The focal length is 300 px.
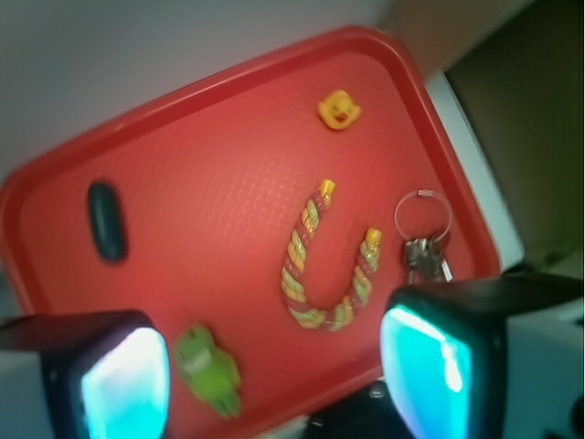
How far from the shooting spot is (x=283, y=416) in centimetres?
26.2

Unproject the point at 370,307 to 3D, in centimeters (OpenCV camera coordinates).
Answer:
(8.6, 7.8, 27.8)

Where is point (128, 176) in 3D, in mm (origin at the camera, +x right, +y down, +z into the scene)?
(-134, -43, 266)

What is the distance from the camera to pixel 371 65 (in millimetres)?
285

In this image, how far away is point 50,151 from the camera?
25.2 cm

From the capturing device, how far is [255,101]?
277 millimetres

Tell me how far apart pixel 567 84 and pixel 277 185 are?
0.231 meters

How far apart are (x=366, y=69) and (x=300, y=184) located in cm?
13.0

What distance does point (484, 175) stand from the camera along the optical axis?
29.1cm

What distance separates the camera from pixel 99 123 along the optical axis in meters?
0.264

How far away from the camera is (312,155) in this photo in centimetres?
28.0

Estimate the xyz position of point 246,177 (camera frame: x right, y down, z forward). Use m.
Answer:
(-0.029, -0.042, 0.275)

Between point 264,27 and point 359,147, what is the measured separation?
0.435ft

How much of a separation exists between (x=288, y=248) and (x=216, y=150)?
4.35 inches

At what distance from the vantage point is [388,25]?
0.268 m

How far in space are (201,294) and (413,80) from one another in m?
0.277

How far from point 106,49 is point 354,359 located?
32.4 cm

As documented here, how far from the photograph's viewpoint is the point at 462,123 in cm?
29.0
